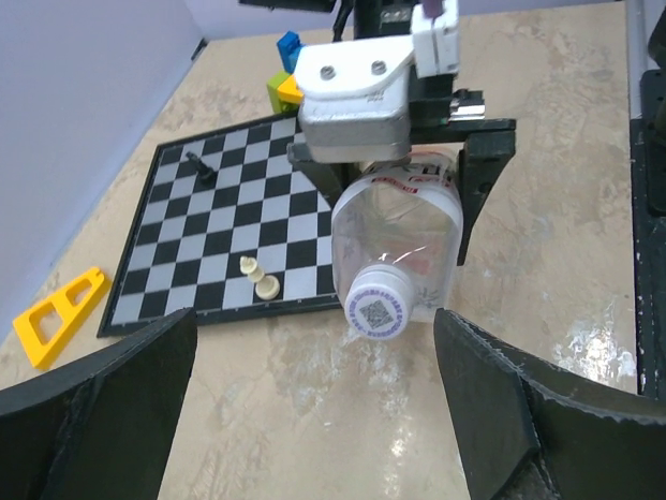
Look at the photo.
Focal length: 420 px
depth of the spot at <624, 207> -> 40.2 cm from the camera.
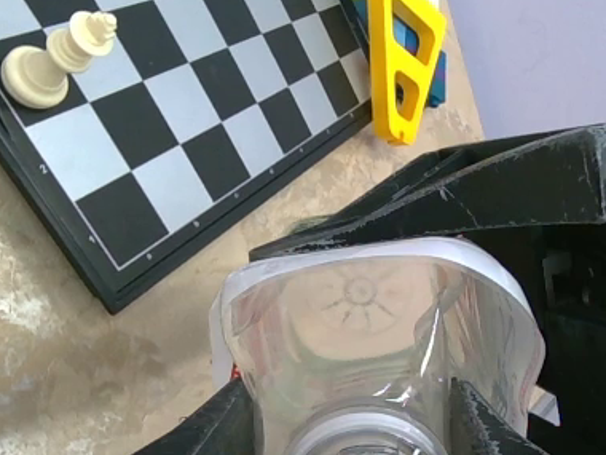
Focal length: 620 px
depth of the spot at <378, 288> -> 15.9 cm from the camera.
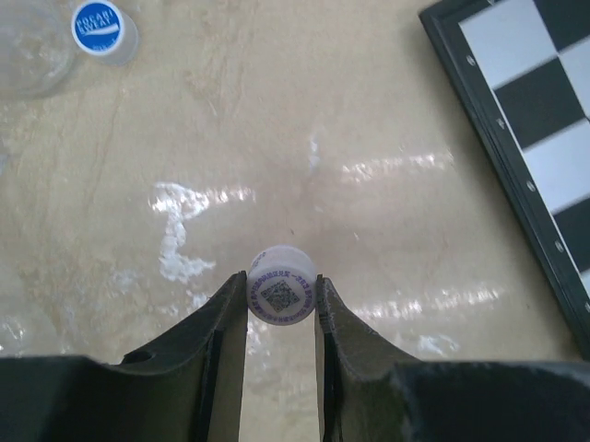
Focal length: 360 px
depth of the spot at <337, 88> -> 20.1 cm from the camera.
